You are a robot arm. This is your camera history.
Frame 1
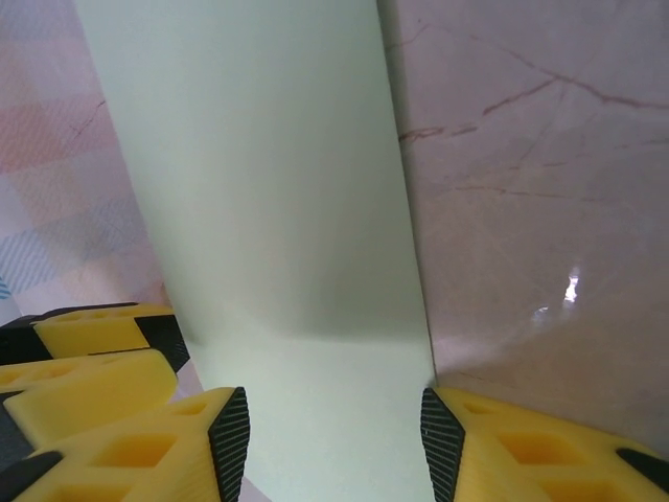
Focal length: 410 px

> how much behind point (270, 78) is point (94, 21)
1.3 inches
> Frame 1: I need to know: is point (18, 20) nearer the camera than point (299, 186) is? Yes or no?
no
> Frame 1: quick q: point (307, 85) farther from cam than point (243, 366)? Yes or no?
no
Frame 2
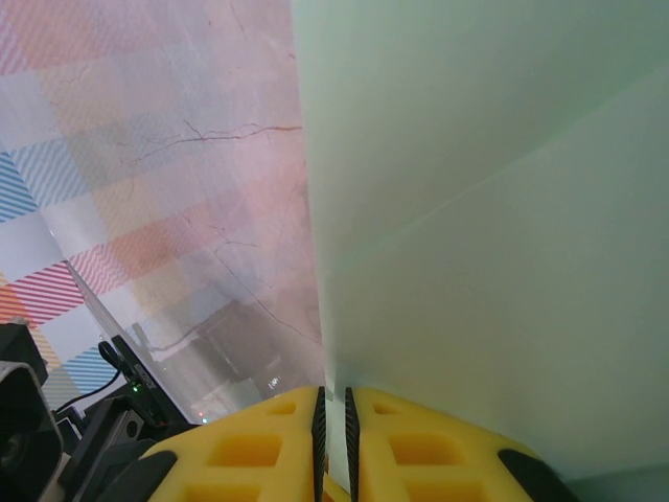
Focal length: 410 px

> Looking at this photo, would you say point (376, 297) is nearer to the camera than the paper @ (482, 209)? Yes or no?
no
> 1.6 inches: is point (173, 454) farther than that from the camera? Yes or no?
yes
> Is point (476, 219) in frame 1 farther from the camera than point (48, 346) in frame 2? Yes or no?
no
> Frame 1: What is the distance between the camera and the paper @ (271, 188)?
3.8 inches
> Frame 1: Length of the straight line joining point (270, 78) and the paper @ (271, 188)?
1.0 inches
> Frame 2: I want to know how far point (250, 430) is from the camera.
2.7 inches
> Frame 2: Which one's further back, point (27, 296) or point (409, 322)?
point (27, 296)
